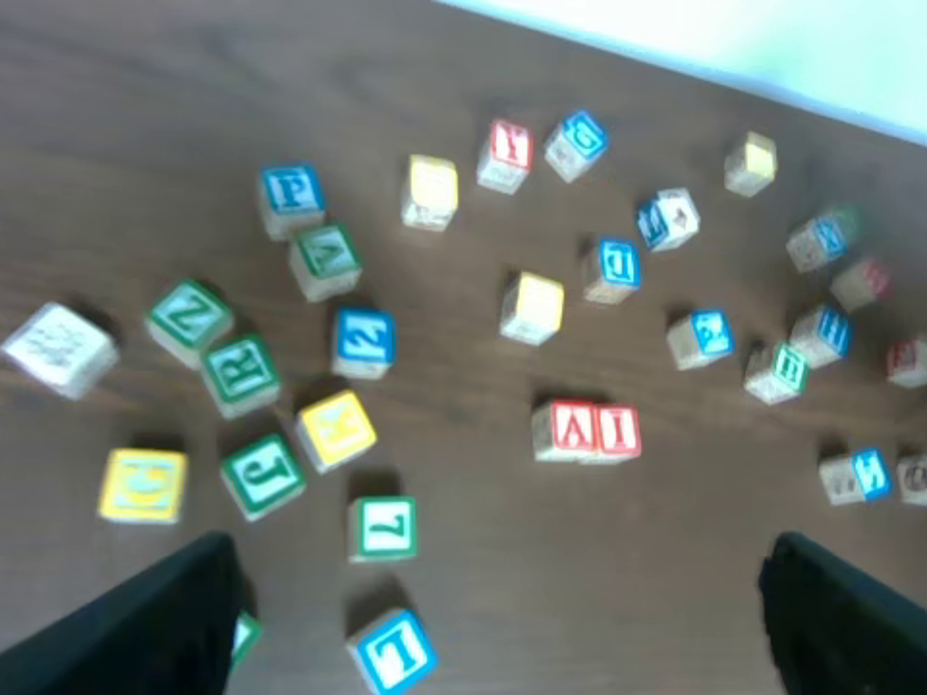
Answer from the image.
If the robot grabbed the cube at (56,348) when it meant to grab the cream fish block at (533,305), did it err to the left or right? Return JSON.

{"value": "left"}

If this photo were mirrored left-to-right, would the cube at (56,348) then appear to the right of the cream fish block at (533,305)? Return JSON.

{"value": "yes"}

